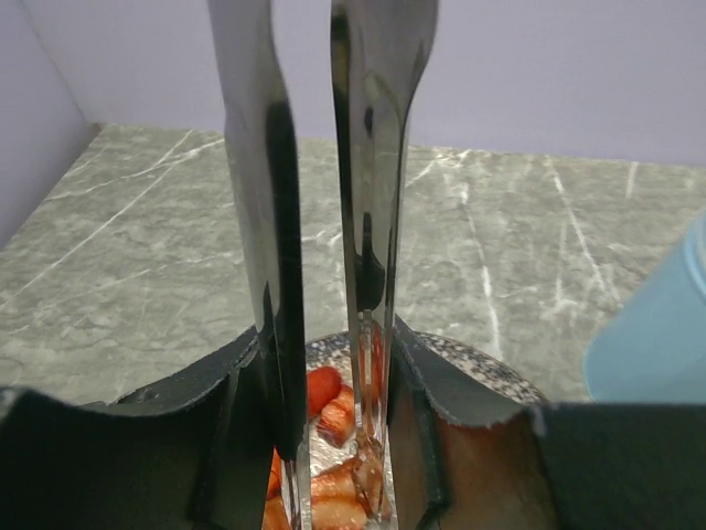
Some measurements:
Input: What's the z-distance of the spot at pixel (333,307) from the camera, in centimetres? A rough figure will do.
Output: About 36 centimetres.
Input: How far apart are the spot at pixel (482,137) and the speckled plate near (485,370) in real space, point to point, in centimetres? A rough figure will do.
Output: About 28 centimetres.
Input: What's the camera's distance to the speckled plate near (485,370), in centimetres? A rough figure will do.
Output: About 31 centimetres.
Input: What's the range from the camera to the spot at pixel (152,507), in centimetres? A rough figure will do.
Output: About 6 centimetres.
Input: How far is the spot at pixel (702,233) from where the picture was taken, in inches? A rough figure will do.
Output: About 8 inches.
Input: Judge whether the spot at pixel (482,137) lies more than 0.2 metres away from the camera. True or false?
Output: True.
